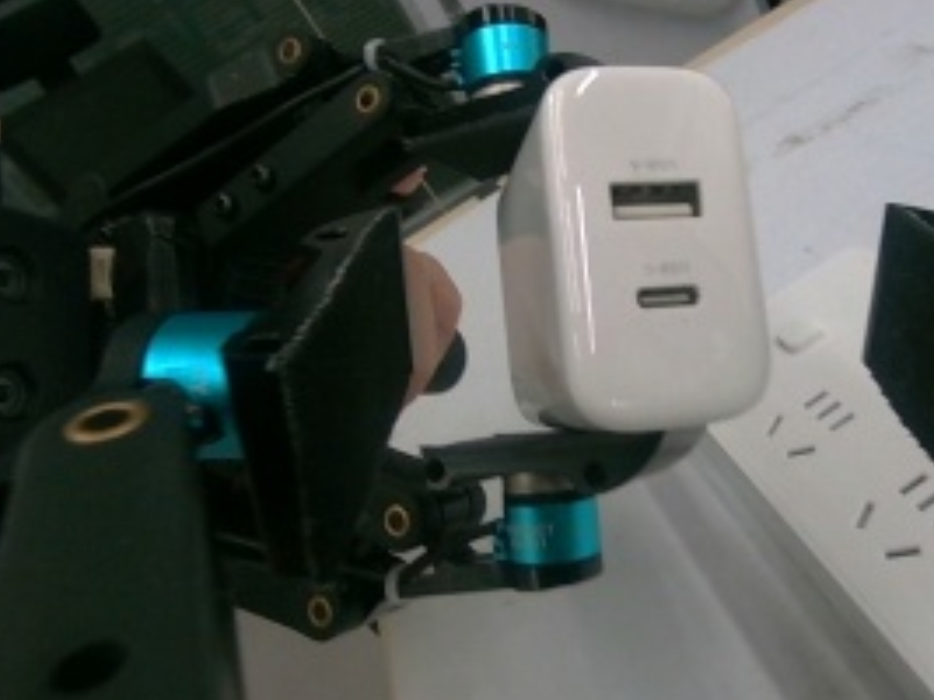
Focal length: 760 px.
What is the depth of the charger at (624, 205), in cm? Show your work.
True size ≈ 4.7 cm
Edges: (612, 69), (645, 428)
Size in pixels = √((645 - 612)² + (428 - 69)²) = 361 px
Depth = focal length · true size / size in pixels = 760 · 4.7 / 361 = 9.9 cm
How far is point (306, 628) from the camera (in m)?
0.127
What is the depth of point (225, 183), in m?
0.148
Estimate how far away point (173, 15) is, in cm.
200.7
